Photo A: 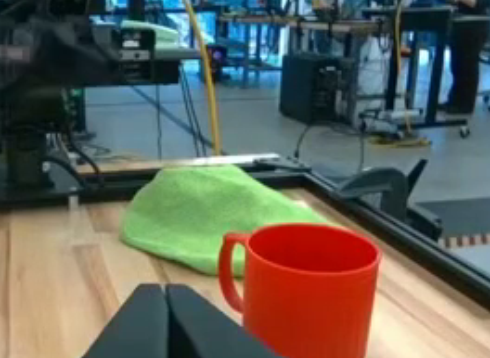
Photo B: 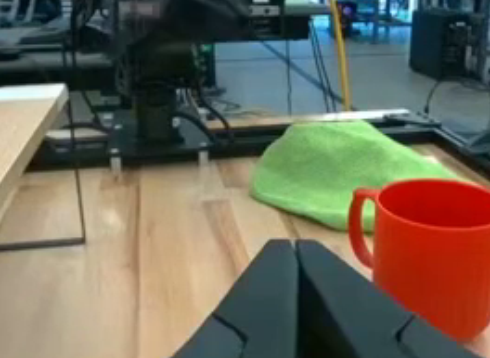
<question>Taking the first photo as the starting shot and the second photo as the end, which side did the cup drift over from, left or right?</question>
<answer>Left.</answer>
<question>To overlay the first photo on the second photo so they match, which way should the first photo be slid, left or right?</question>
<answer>Right.</answer>
